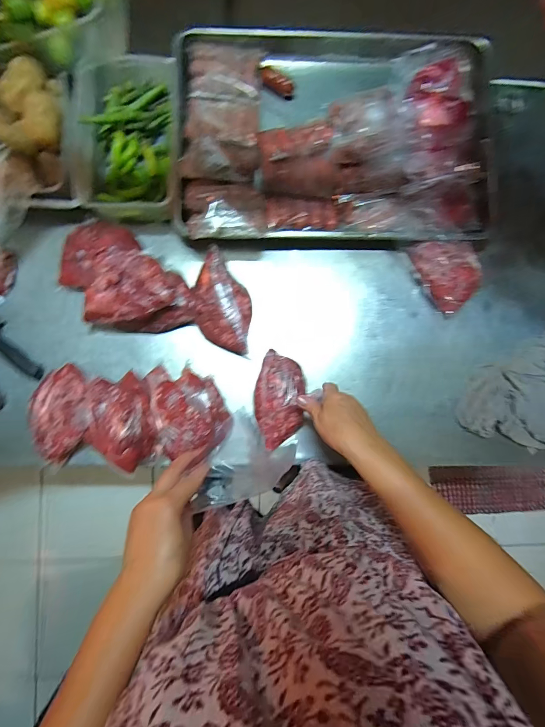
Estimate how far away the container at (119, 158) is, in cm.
57.0
